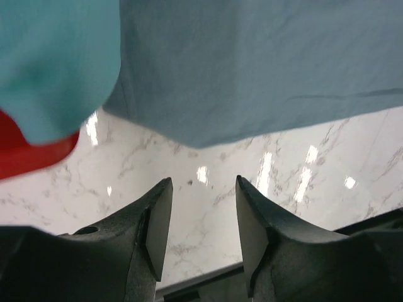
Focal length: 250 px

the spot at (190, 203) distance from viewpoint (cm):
26.3
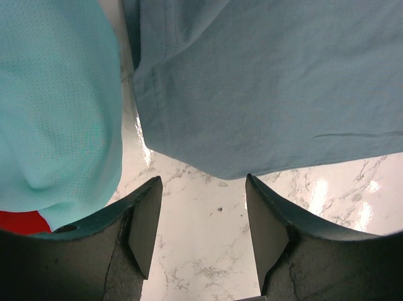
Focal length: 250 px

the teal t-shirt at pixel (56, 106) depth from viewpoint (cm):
11.2
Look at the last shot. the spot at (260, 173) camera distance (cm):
24.8
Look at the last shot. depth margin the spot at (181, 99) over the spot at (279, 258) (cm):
11.7
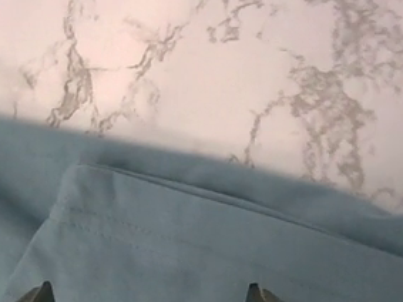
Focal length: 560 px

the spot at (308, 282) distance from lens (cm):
20.0
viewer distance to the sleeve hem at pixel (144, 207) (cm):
20.8
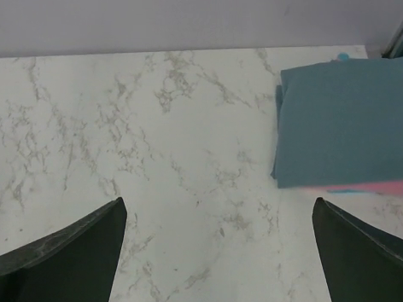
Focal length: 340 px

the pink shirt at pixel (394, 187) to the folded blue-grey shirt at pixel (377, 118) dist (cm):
9.6
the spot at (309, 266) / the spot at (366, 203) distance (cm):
13.0
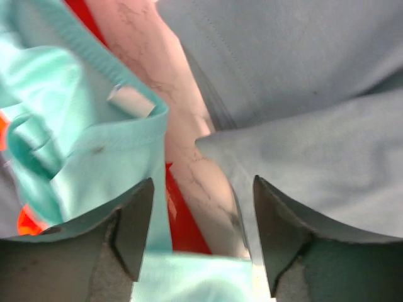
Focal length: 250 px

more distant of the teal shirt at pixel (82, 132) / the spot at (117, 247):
teal shirt at pixel (82, 132)
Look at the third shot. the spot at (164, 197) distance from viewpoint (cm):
21.0
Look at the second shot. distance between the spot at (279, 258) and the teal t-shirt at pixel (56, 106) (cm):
11.3
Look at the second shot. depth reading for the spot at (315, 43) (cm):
19.5
